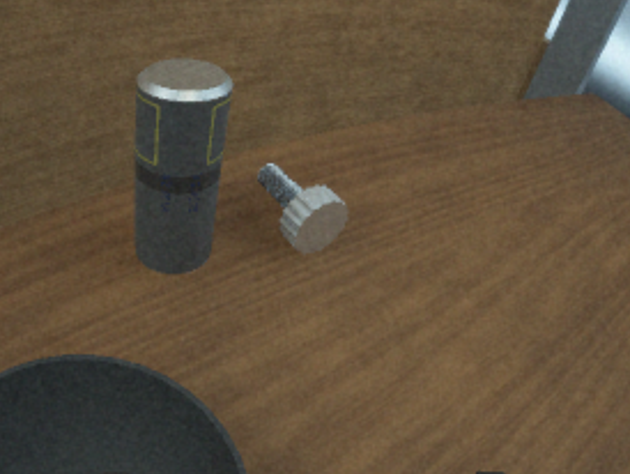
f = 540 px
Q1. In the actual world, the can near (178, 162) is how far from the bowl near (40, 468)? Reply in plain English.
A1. Just about 17.6 centimetres.

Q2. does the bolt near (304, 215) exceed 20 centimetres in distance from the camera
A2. Yep

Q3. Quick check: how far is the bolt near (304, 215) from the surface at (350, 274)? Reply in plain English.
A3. Somewhere around 5.8 centimetres.

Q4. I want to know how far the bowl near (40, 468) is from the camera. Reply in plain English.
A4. 22.0 centimetres.

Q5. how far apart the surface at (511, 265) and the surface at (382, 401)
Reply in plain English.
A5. About 20.4 centimetres, straight-line.

